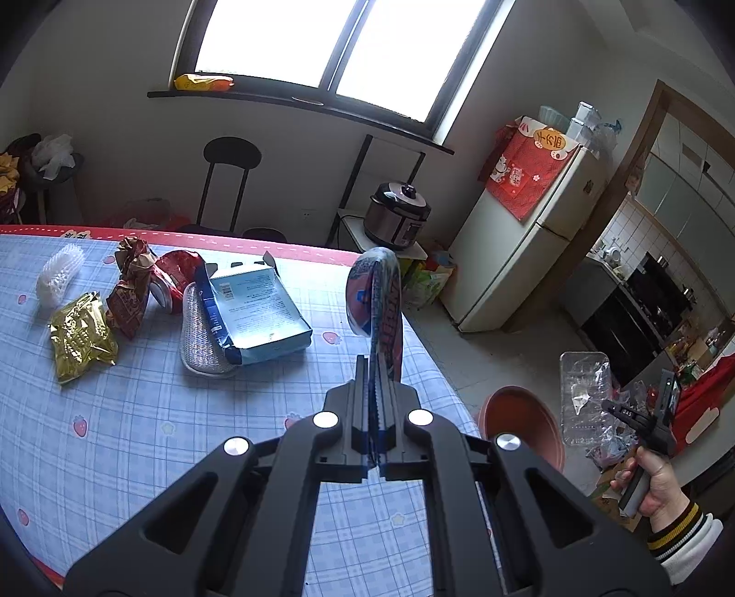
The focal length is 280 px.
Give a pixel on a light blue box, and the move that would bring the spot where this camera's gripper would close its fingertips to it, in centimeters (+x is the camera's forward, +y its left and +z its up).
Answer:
(262, 312), offset (24.4, 14.8, 1.0)

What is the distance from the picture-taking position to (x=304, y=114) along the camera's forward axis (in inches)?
40.14

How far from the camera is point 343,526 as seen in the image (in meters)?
0.237

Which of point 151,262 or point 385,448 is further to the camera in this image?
point 151,262

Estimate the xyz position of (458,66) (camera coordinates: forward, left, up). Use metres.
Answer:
(1.146, -0.507, 1.288)

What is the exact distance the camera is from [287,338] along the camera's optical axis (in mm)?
360

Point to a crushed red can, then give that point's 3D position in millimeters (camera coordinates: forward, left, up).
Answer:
(177, 275), at (360, 291, 29)

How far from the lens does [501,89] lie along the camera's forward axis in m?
1.175

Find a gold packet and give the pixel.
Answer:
(83,337)

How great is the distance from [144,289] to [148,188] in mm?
1051

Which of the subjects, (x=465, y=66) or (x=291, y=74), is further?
(x=465, y=66)

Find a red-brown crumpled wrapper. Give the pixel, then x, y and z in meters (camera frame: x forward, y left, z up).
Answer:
[131, 285], at (0.269, 0.305, 0.012)

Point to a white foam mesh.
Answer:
(59, 275)

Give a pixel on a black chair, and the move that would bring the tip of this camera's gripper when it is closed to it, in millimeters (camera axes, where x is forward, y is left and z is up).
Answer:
(233, 152), offset (744, 506, 566)

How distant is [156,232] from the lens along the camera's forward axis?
44.5cm

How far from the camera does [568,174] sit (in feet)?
3.410

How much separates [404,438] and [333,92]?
143.4 cm

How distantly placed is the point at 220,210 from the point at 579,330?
3465 millimetres

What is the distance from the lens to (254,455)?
5.9cm

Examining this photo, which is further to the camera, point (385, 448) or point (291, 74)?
point (291, 74)

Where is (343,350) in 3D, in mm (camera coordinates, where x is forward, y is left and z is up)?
(426, 38, -85)

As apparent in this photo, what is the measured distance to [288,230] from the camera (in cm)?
145.7

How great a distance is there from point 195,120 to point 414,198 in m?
1.019
